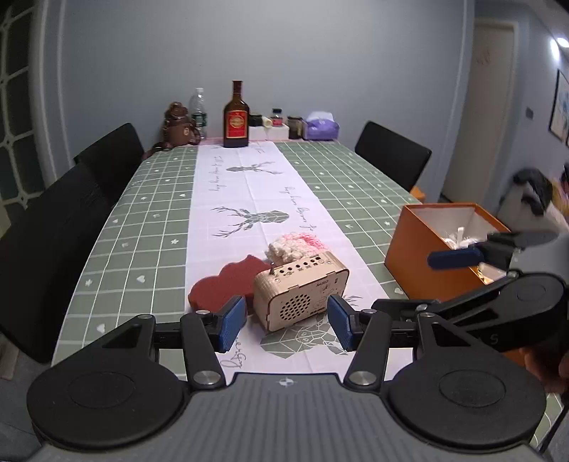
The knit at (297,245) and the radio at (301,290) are 0.126 metres apart.
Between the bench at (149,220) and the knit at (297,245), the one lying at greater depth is the bench.
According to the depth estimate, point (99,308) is 0.300 metres from the camera.
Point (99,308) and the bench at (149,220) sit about 0.235 metres from each other.
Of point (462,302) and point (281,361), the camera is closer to point (462,302).
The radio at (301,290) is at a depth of 0.288 metres.
